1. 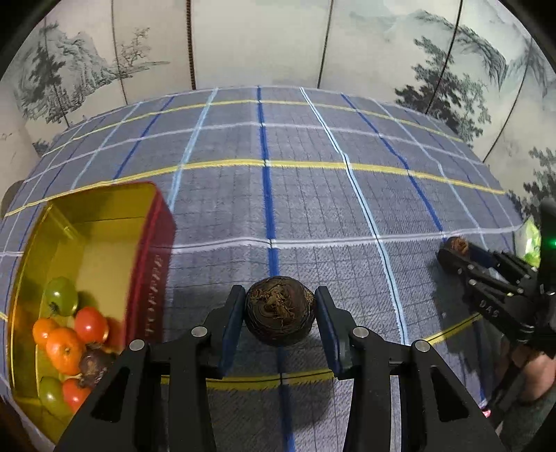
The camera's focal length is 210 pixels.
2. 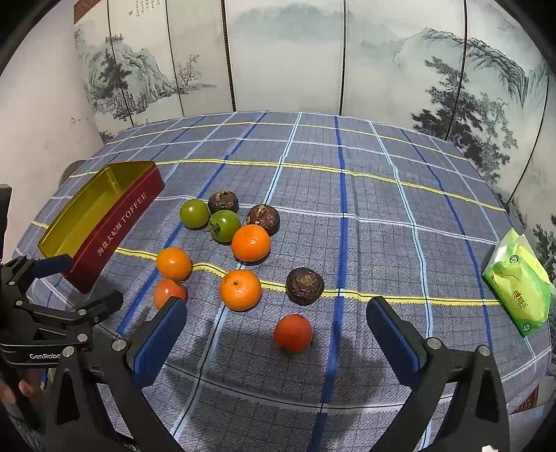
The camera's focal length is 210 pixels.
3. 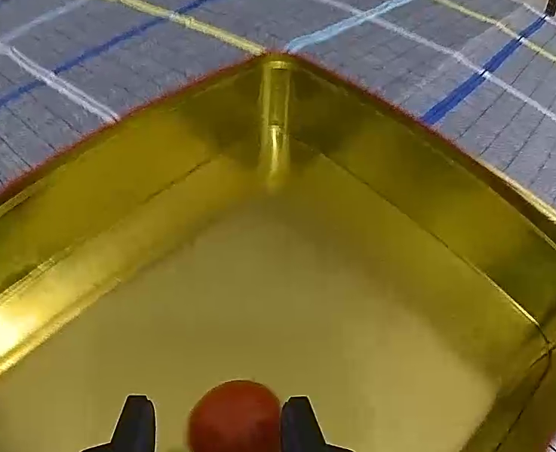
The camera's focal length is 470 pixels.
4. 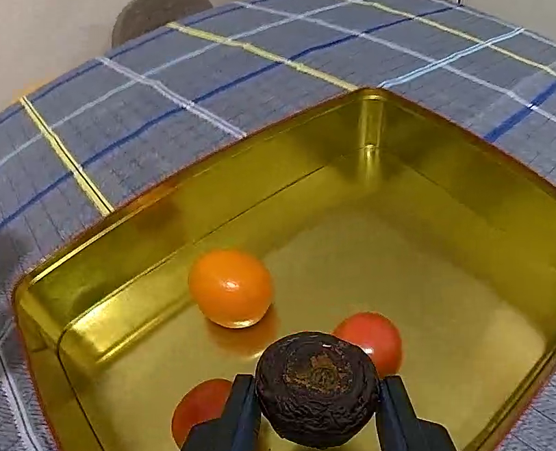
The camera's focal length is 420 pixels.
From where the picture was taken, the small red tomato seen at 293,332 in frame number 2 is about fifteen centimetres away.
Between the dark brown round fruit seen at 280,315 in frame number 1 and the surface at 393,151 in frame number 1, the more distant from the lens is the surface at 393,151 in frame number 1.
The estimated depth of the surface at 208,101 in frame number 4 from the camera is thirty-five centimetres.
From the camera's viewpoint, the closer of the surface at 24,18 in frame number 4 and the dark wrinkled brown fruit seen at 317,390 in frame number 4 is the dark wrinkled brown fruit seen at 317,390 in frame number 4.
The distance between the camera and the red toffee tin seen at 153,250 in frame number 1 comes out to thirteen centimetres.
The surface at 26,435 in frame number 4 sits sixteen centimetres from the camera.
